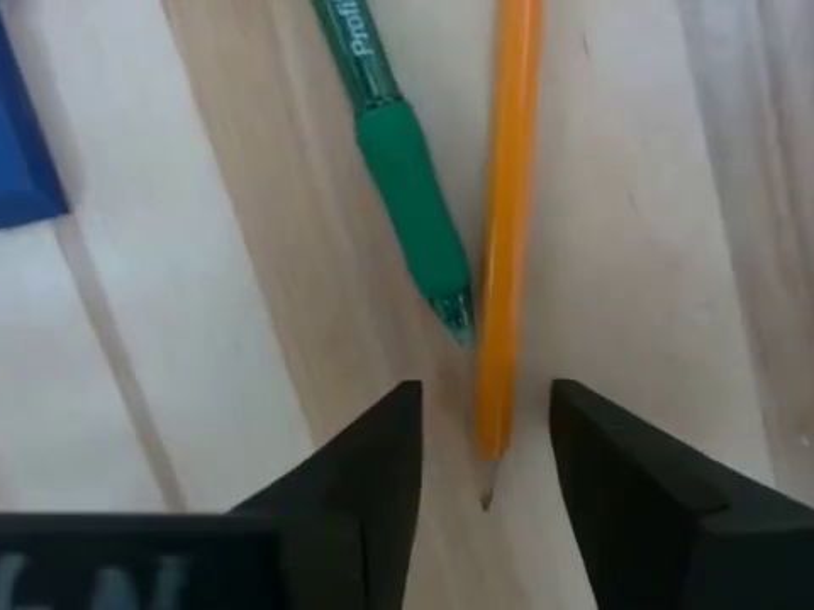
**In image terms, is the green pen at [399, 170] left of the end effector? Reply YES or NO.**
YES

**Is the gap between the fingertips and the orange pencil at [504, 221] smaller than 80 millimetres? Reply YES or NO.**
YES

